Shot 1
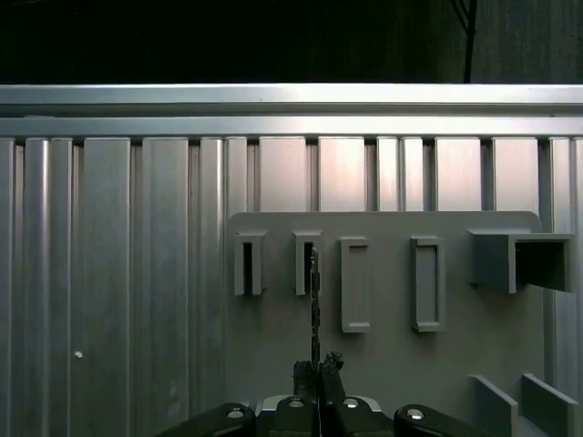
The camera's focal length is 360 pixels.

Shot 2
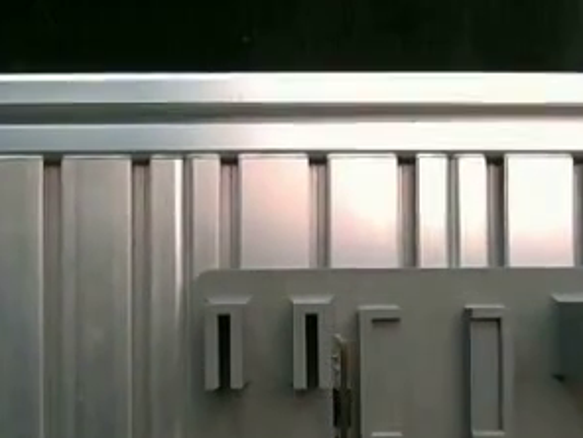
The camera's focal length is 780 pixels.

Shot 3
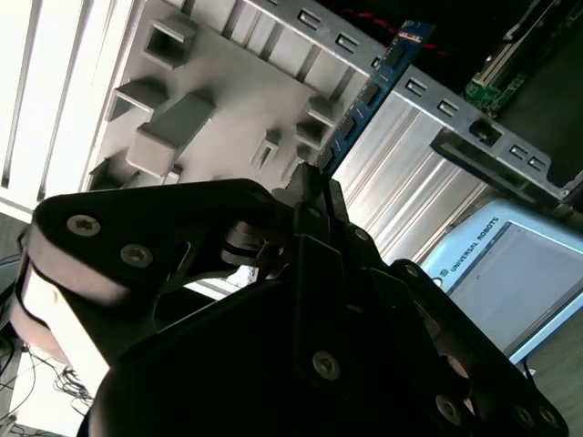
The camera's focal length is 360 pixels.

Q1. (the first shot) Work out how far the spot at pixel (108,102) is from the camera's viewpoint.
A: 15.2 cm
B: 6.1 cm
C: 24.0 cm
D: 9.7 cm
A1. C

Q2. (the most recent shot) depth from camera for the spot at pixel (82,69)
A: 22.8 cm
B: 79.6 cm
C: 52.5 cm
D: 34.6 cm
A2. D

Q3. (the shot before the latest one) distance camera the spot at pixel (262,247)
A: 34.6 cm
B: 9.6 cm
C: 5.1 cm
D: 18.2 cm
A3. A

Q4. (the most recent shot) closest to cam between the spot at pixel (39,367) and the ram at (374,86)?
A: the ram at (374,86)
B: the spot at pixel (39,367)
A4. A

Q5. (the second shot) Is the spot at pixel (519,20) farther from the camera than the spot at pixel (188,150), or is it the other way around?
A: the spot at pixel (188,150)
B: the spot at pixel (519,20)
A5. B

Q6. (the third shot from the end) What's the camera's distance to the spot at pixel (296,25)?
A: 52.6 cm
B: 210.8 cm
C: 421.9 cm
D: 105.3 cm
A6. D

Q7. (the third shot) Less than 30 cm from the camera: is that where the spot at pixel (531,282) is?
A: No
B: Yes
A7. A

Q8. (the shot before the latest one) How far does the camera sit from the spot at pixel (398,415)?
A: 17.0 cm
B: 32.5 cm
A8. B

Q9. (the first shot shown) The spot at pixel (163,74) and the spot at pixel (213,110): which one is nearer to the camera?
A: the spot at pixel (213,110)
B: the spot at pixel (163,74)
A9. A

